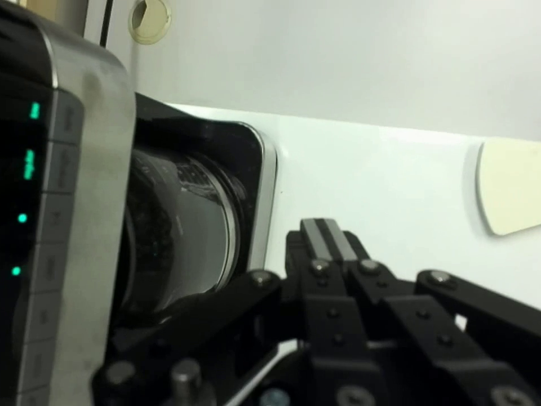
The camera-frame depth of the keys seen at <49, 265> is 13.2 centimeters.
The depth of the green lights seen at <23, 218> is 12.3 centimeters.
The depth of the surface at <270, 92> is 52.2 centimeters.
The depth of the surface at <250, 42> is 53.1 centimeters.
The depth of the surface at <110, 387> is 7.9 centimeters.
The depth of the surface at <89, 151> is 14.3 centimeters.
